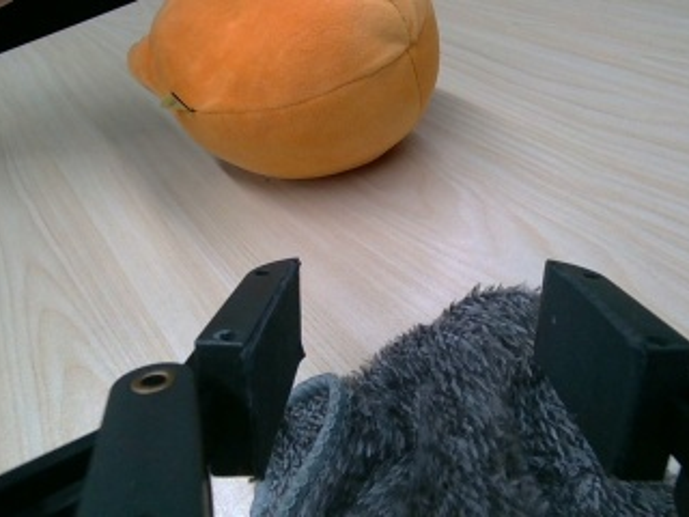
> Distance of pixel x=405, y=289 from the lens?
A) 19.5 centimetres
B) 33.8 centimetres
A
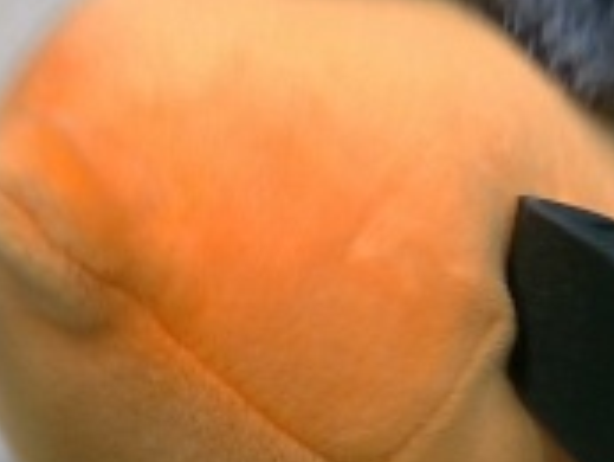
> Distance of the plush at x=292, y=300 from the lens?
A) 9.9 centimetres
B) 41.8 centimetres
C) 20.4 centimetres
A
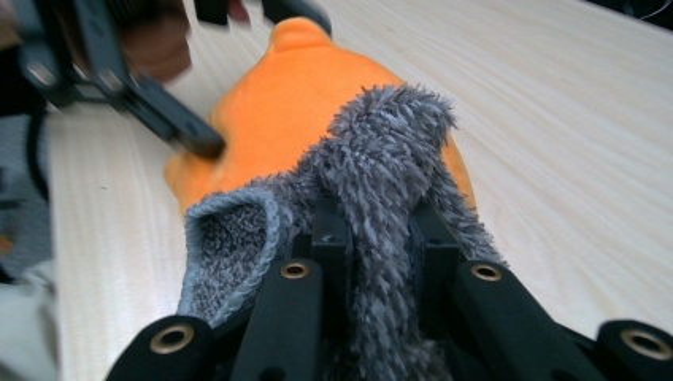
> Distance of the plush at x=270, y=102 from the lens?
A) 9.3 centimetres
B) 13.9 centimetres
B
